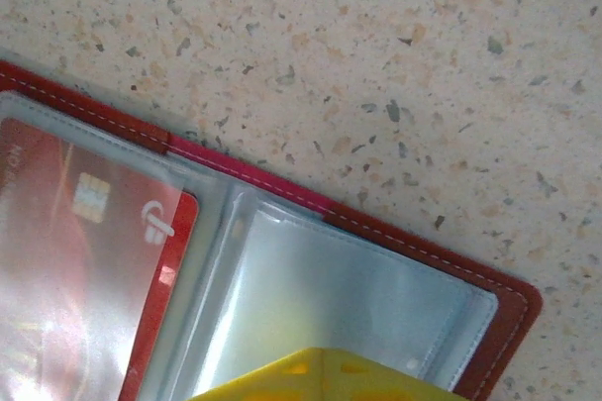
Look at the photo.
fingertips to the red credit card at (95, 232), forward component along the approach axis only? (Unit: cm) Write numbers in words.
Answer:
Two centimetres.
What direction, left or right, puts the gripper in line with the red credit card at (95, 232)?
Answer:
Left.
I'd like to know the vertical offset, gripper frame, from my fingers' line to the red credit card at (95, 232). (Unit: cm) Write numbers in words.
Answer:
Three centimetres up.
